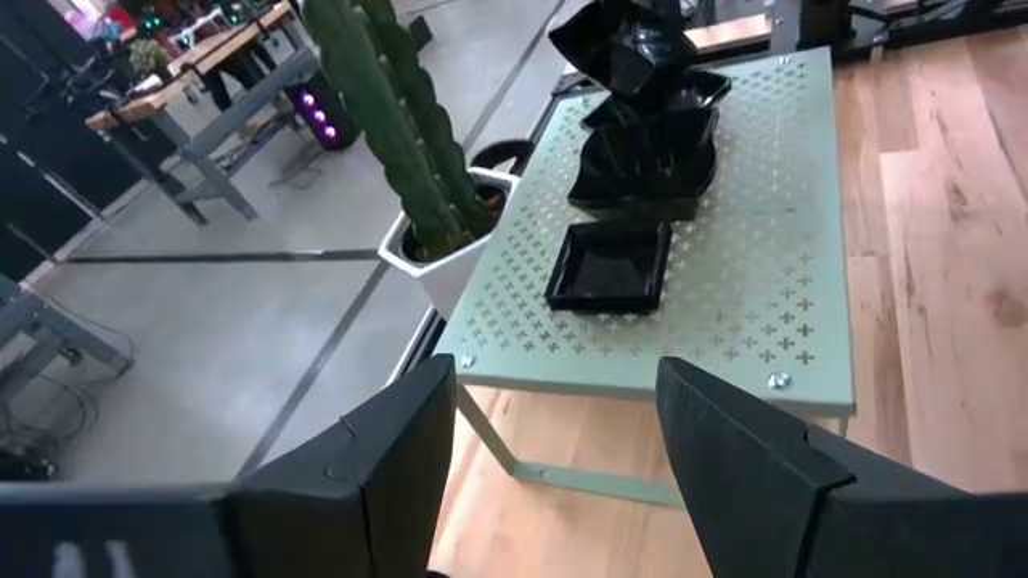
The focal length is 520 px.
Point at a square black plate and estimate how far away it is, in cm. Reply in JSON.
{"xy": [611, 265], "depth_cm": 30.6}
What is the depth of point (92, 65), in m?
2.966
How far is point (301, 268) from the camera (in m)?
2.631
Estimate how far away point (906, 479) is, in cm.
6.2
